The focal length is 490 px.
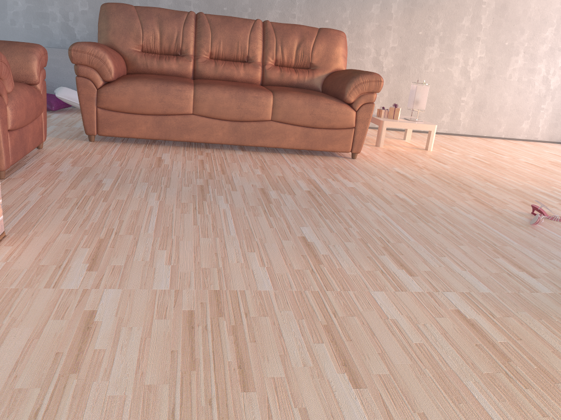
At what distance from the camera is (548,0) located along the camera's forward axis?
537cm

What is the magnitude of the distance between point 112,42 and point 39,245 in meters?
2.58

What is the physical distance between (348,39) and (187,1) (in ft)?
5.54

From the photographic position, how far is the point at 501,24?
17.6 feet

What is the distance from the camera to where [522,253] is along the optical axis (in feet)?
7.05

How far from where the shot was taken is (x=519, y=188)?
3381 mm

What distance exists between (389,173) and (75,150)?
6.87ft

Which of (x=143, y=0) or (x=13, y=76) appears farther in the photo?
(x=143, y=0)

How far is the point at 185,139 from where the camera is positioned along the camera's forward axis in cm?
345

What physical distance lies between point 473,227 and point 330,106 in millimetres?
1527

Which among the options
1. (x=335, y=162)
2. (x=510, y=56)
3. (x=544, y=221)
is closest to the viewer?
(x=544, y=221)

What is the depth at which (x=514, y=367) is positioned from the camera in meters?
1.30

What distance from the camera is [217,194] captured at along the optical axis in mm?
2509

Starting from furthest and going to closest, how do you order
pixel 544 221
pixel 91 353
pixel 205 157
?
pixel 205 157 > pixel 544 221 > pixel 91 353

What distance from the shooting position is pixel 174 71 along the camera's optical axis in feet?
12.6

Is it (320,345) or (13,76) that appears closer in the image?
(320,345)

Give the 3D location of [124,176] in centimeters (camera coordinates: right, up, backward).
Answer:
(-85, 18, -265)

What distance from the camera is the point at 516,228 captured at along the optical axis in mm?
2492

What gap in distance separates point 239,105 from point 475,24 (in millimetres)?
3340

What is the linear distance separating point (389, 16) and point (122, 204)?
4015 millimetres

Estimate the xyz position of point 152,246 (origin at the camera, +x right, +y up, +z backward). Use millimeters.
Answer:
(-476, -137, -1801)

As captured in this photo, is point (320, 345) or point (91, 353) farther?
point (320, 345)

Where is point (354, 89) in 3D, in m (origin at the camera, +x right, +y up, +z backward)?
(0.54, 0.88, -3.54)
